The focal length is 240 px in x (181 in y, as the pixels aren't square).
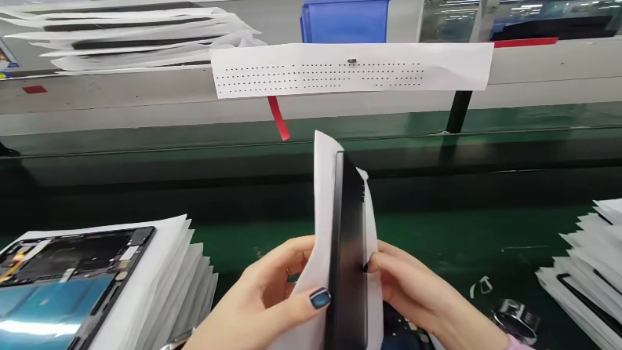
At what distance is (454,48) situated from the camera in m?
0.221

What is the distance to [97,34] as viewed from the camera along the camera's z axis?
213 millimetres

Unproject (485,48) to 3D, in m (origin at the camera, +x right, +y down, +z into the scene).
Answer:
(0.183, -0.174, 0.221)

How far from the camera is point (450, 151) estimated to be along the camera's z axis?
1106 millimetres

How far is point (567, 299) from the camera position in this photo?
39.8 cm

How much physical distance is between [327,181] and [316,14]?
0.551 meters

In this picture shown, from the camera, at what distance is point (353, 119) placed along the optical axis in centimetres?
166.6

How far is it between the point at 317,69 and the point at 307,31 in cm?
41.1

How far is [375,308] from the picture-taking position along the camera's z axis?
32.6 cm

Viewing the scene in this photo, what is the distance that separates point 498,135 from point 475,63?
3.329 ft

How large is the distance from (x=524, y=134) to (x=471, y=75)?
1.042 meters

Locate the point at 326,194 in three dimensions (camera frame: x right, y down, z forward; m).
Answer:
(0.014, 0.019, 0.211)

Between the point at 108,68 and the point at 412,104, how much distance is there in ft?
4.117

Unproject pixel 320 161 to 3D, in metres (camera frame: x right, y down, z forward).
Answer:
(0.009, -0.018, 0.216)

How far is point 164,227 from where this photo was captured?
1.131ft

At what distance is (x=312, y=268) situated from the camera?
194 millimetres

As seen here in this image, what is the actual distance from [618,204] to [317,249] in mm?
362

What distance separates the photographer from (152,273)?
0.286m
